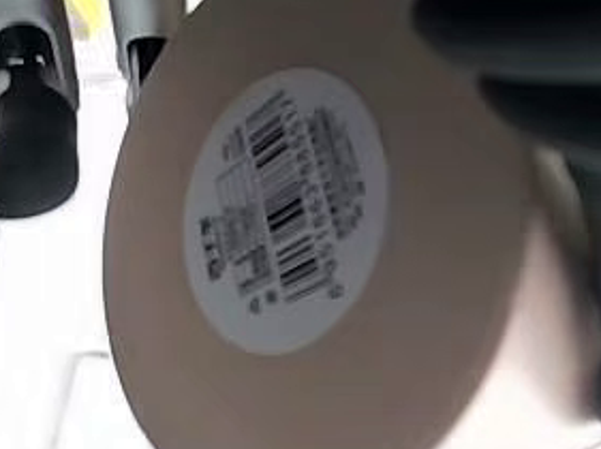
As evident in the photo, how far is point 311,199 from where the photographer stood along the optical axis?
9.1 cm

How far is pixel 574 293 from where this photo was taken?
0.074 meters

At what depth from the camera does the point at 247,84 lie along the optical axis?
0.341ft

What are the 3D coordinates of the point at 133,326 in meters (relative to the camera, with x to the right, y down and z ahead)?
(-0.031, 0.019, 0.118)

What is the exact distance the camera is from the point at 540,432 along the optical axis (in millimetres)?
80

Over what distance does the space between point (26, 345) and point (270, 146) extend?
2.995 feet

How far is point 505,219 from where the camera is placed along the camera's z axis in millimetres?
71

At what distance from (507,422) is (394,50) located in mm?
47

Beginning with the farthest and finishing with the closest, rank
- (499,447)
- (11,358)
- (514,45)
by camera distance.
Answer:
(11,358) → (499,447) → (514,45)

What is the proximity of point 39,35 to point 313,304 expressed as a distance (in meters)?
0.077

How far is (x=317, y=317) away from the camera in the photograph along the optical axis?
0.286 feet

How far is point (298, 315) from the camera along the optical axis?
0.295ft

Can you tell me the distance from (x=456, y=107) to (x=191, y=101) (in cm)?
5.2

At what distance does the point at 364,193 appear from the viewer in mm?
85

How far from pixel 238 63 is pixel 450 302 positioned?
0.054 m

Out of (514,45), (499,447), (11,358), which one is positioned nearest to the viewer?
(514,45)

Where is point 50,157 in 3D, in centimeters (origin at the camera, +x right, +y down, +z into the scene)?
(-4.7, -1.2, 11.8)

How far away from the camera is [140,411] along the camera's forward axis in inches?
4.49

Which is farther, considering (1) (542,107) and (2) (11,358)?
(2) (11,358)

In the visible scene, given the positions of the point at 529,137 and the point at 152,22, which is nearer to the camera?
the point at 529,137

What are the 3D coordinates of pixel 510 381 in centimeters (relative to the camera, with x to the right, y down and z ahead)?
(2.2, 1.7, 7.2)

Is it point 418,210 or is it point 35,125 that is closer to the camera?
point 418,210
